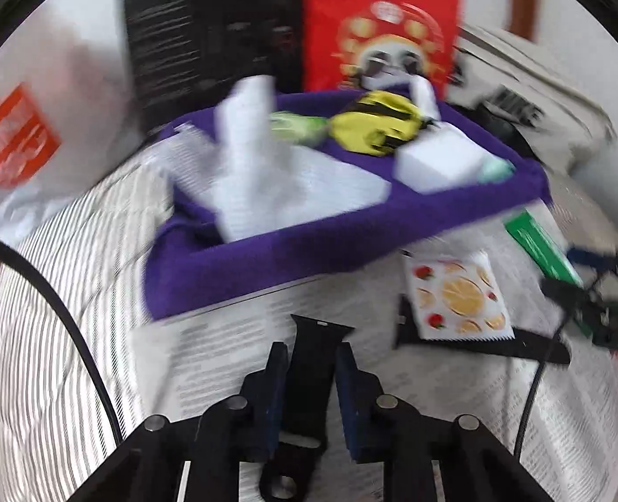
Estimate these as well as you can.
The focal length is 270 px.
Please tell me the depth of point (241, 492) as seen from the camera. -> 8.1cm
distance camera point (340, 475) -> 8.8cm
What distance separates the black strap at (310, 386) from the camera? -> 11.3cm
